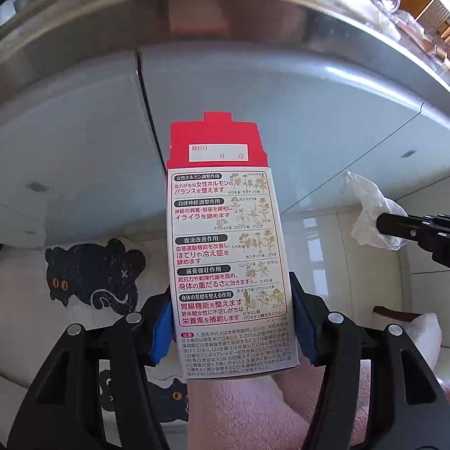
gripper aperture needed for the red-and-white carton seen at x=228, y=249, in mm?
Approximately 53 mm.
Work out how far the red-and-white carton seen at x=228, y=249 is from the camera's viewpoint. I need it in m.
0.094 m or so.
